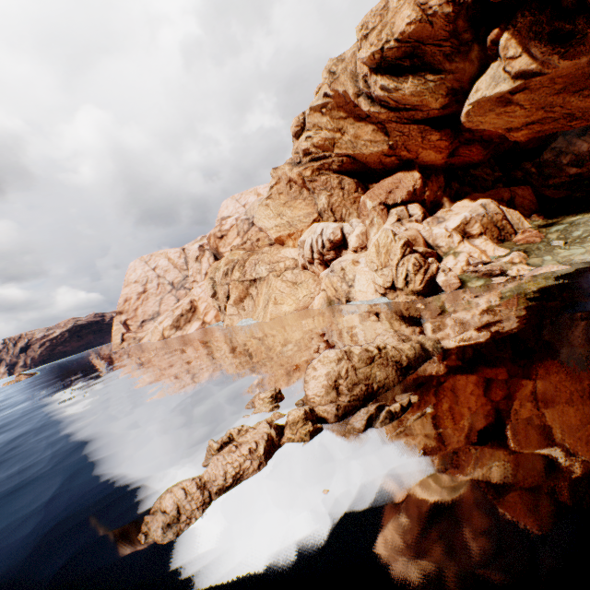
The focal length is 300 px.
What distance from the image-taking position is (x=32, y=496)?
15328 mm

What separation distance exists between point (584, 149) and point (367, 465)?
214 feet

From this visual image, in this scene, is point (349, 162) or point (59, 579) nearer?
point (59, 579)

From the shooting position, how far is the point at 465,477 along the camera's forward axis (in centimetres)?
852

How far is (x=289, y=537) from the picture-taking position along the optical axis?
326 inches

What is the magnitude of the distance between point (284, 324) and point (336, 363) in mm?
28555

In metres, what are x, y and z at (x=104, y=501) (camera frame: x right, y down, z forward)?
(-8.28, 9.01, 12.84)

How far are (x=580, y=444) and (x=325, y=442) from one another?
7989 millimetres

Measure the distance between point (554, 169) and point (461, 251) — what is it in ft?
109

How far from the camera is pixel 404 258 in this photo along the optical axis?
3225cm

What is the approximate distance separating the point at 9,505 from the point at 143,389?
1530cm

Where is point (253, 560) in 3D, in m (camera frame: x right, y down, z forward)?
(-1.10, 7.16, 7.95)

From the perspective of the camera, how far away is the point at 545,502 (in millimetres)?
7137

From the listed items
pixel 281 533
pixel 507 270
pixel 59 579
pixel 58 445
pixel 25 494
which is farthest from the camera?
pixel 507 270

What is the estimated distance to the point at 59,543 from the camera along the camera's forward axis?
1108 centimetres

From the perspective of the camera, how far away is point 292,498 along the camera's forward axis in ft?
31.8

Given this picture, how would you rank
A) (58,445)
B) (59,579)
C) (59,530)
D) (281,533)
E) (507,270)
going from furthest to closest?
(507,270) → (58,445) → (59,530) → (59,579) → (281,533)

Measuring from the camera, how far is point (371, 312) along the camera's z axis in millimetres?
32469

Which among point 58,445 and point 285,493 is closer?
point 285,493

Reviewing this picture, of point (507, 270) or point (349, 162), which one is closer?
point (507, 270)

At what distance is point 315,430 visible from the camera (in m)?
12.7

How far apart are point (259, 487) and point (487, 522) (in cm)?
709

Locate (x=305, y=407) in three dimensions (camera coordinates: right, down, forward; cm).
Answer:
(51, 540, 1423)
